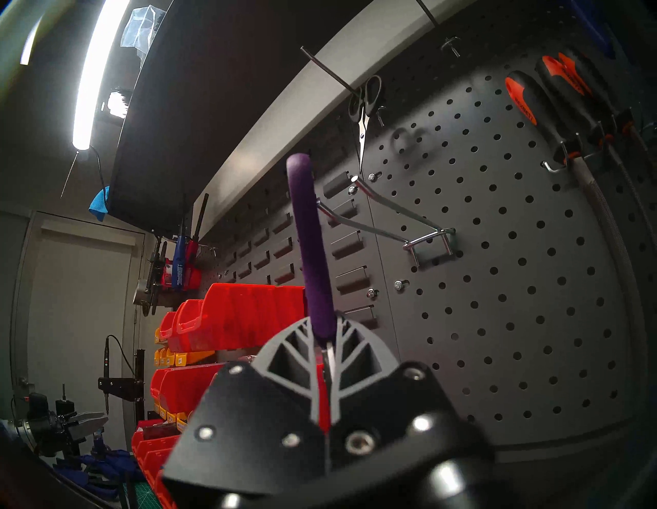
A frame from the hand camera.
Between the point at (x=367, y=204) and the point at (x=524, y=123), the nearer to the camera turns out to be the point at (x=524, y=123).
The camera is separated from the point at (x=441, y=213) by 25.9cm.
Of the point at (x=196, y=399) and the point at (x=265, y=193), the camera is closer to the point at (x=196, y=399).
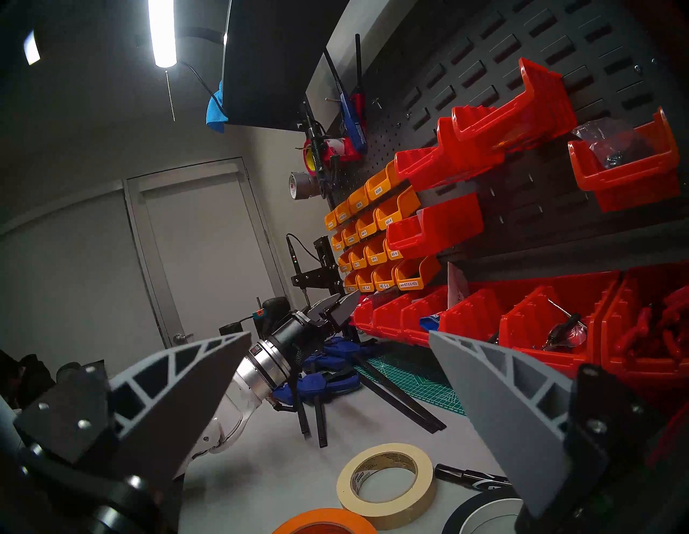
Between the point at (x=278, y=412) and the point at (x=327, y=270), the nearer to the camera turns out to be the point at (x=278, y=412).
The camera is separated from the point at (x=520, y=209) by 40.2cm.
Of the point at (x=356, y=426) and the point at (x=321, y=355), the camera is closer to the point at (x=356, y=426).
